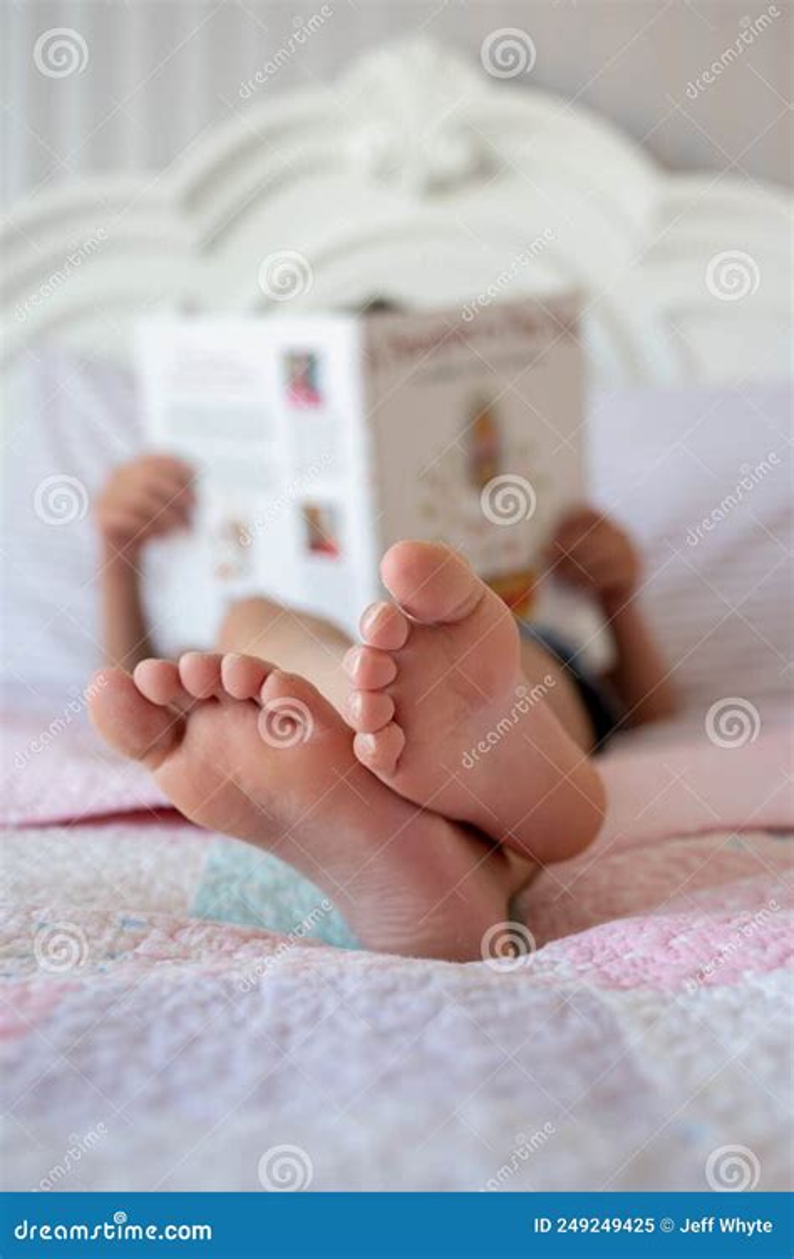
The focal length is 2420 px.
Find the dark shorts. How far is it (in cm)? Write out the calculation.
Position in the image: (580, 680)
Endpoints: (526, 621), (615, 732)
Span in pixels = √((615 - 526)² + (732 - 621)²) = 142 px
Actual span ≈ 10.1 cm
Distance from the camera = focal length · actual span / span in pixels = 2420 · 10.1 / 142 = 172.1 cm
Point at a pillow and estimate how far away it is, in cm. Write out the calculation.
Position in the image: (707, 528)
Endpoints: (674, 390), (747, 698)
Span in pixels = √((747 - 674)² + (698 - 390)²) = 317 px
Actual span ≈ 25.6 cm
Distance from the camera = focal length · actual span / span in pixels = 2420 · 25.6 / 317 = 195.4 cm
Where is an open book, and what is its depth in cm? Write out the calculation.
Position in the image: (364, 454)
Endpoints: (156, 447), (582, 427)
Span in pixels = √((582 - 156)² + (447 - 427)²) = 426 px
Actual span ≈ 30.7 cm
Distance from the camera = focal length · actual span / span in pixels = 2420 · 30.7 / 426 = 174.4 cm
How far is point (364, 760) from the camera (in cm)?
130.6
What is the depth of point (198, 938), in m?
1.315
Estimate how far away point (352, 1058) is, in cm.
116.6
